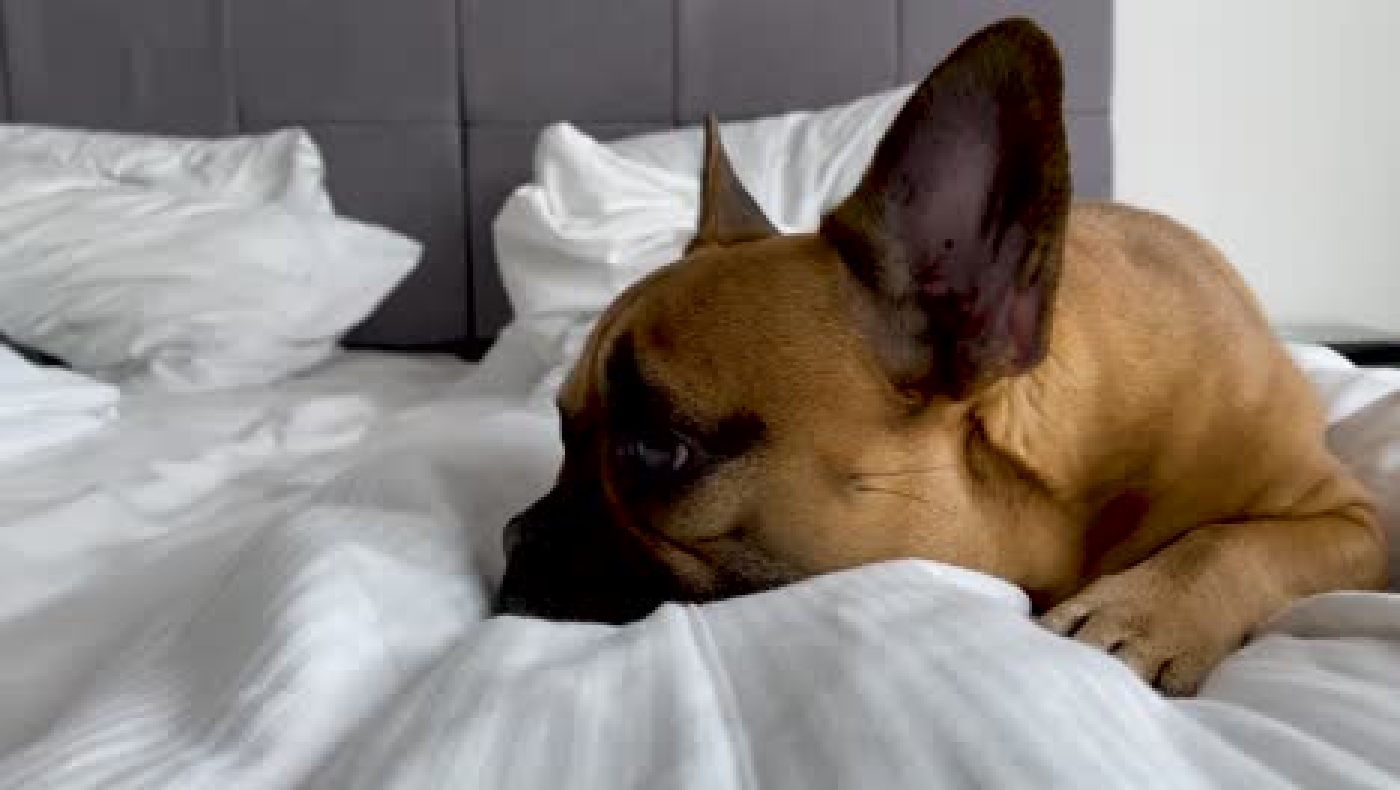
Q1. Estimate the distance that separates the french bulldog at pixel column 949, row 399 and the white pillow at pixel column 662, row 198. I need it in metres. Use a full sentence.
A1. Going straight from the french bulldog at pixel column 949, row 399 to the white pillow at pixel column 662, row 198 covers 0.800 m.

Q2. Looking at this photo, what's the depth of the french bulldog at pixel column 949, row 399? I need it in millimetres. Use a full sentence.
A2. The distance between the lens and the french bulldog at pixel column 949, row 399 is 839 mm.

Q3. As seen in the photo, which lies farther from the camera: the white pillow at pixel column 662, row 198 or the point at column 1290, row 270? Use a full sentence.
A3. Between the point at column 1290, row 270 and the white pillow at pixel column 662, row 198, the one that lies farther from the camera is the point at column 1290, row 270.

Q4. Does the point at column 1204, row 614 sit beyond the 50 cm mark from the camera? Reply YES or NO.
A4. YES.

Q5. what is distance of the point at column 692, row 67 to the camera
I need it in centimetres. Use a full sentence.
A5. In camera coordinates, the point at column 692, row 67 has a depth of 189.8 cm.

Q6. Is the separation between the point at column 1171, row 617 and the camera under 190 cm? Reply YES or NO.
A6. YES.

